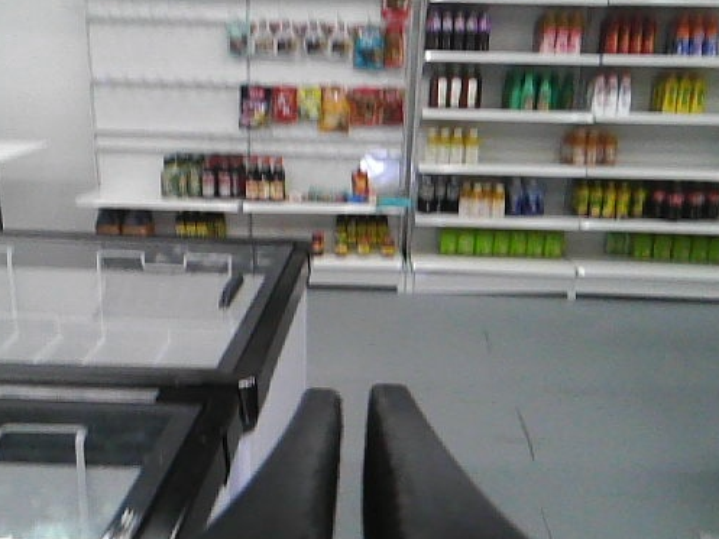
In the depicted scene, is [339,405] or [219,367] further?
[219,367]

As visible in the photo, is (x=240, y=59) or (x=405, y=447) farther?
(x=240, y=59)

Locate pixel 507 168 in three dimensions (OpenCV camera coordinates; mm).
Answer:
(798, -549, 3863)

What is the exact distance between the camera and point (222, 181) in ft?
13.21

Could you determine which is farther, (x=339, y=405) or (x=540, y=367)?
(x=540, y=367)

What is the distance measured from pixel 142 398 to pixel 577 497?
1.63m

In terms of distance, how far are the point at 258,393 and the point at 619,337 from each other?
280.4 centimetres

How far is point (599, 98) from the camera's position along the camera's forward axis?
380.8 cm

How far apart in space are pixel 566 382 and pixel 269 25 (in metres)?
2.50

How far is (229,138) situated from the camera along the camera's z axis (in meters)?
4.16

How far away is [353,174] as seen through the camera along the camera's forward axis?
419.1cm

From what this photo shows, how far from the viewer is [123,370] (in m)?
1.06

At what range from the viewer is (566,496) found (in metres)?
2.21

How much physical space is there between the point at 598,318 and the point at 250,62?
7.757 ft

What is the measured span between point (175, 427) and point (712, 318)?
137.82 inches

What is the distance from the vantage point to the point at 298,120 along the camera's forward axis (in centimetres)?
410.6

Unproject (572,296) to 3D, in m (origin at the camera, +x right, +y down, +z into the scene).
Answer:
(1.183, 0.153, 3.994)

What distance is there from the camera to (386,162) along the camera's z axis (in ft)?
13.66

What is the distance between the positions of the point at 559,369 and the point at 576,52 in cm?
169.5

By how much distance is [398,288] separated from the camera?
401.6 cm

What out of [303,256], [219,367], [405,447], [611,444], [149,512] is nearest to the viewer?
[405,447]

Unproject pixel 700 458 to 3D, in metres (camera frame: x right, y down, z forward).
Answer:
(1.142, 0.634, 2.427)

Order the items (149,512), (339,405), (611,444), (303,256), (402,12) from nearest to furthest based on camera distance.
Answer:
(339,405) → (149,512) → (303,256) → (611,444) → (402,12)
